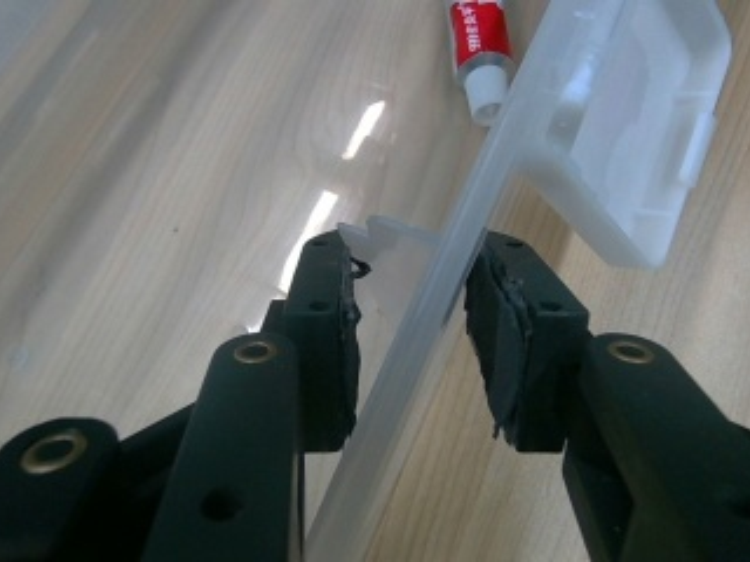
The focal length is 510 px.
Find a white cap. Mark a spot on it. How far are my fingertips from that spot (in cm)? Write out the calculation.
Where the fingertips would meet: at (420, 290), depth: about 11.2 cm
White cap: at (486, 78), depth: about 17.6 cm
Forward = object depth - fingertip depth = 17.6 - 11.2 = 6.4 cm
Right of the fingertips: about 2.9 cm
Down from the fingertips: about -7.2 cm
Straight-line distance = sqrt(forward^2 + right^2 + down^2) = sqrt(6.4^2 + 2.9^2 + (-7.2)^2) = 10.1 cm
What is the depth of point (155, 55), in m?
0.230
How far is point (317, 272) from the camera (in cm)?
9.4
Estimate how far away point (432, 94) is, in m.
0.201
